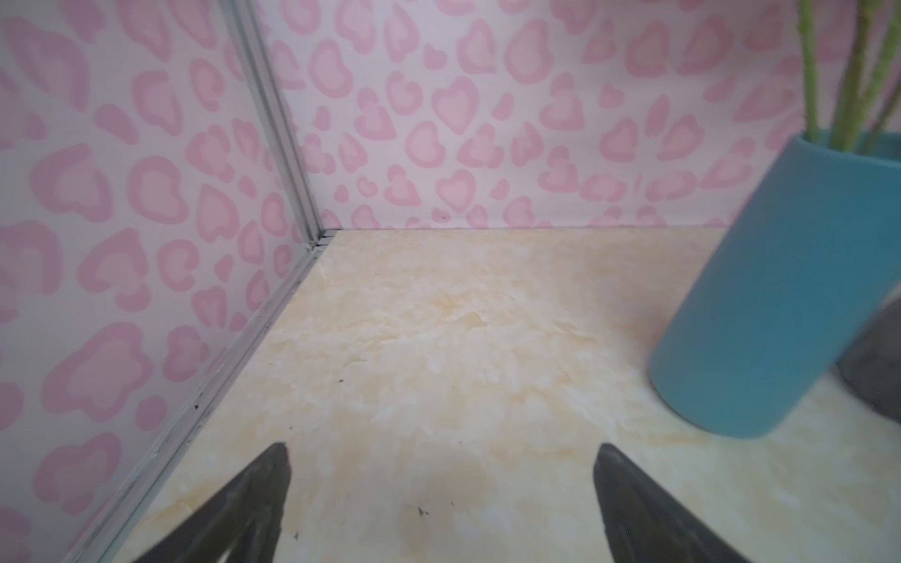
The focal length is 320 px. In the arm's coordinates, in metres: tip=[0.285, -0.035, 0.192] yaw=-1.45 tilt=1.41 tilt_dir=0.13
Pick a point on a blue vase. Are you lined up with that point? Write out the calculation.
Blue vase: at (779, 291)
Where the gripper would land if lowered straight down: below the image
Offset right in the image ≈ 0.214 m
Offset up in the image ≈ 0.107 m
Image right, in the arm's axes = (cos(yaw), sin(yaw)) = (cos(-1.45), sin(-1.45)) = (0.121, -0.993)
Image up, in the arm's axes = (-sin(yaw), cos(yaw)) = (0.993, 0.121)
Move = offset right * image right + offset up * image up = 0.214 * (0.121, -0.993) + 0.107 * (0.993, 0.121) = (0.132, -0.200) m
New position = tip + move = (0.285, -0.035) + (0.132, -0.200) = (0.417, -0.235) m
Length of the move = sqrt(0.132^2 + (-0.200)^2) = 0.240 m
Lined up (within 0.02 m)? 0.240 >= 0.02, so no
